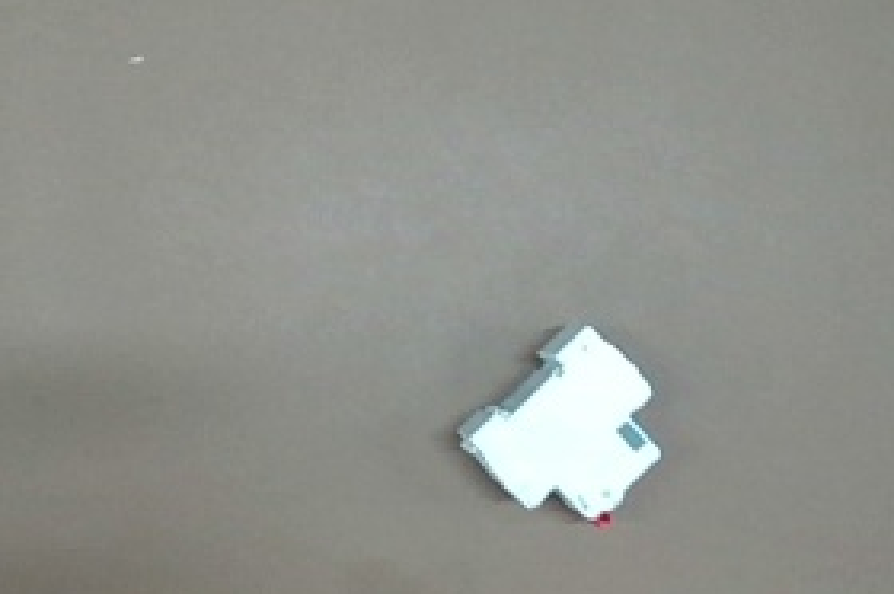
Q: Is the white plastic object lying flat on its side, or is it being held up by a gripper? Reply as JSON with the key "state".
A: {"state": "lying flat on its side"}
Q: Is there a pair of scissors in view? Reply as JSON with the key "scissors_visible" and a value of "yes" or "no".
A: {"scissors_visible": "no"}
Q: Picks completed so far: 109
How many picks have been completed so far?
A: 109 picks
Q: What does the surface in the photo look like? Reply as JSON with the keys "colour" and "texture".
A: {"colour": "greyish brown", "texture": "plain and smooth"}
Q: Jaw opening for the white block at (563, 423)? (Unit: meters) A rough figure will do.
A: Something like 0.08 meters.
